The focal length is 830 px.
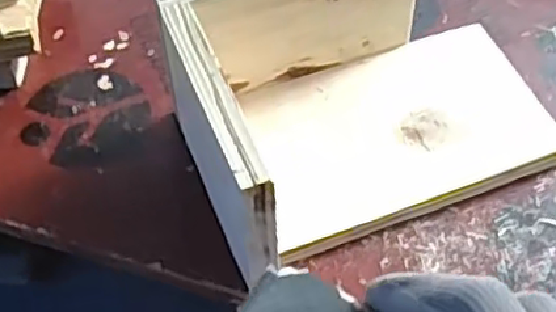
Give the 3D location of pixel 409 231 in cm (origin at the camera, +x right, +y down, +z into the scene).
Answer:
(6.9, 3.9, 42.8)

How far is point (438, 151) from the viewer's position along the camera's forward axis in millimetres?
441

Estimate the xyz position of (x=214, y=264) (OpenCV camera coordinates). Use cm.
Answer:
(-3.1, 5.4, 41.5)

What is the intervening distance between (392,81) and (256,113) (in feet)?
0.262

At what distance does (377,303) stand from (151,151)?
201mm

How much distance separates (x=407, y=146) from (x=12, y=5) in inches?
9.09

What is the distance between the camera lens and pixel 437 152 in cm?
44.1

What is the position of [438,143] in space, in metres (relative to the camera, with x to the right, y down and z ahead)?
(0.087, -0.007, 0.443)

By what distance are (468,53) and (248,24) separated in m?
0.138

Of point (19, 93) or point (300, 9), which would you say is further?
point (19, 93)

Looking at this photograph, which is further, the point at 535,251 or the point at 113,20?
the point at 113,20

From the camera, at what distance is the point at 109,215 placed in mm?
437

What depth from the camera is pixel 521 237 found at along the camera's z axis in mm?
427

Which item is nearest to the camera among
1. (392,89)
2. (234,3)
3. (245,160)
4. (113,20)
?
(245,160)

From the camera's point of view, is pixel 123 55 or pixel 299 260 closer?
pixel 299 260

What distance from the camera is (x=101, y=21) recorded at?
0.517 metres

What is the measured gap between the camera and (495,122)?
448 millimetres

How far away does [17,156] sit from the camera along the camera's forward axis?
46.1 cm

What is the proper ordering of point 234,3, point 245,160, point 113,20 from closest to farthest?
point 245,160, point 234,3, point 113,20

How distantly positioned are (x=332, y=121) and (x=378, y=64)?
0.153 ft

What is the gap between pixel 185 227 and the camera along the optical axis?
0.429 meters

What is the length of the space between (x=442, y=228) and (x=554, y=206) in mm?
64

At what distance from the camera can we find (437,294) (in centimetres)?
26.6
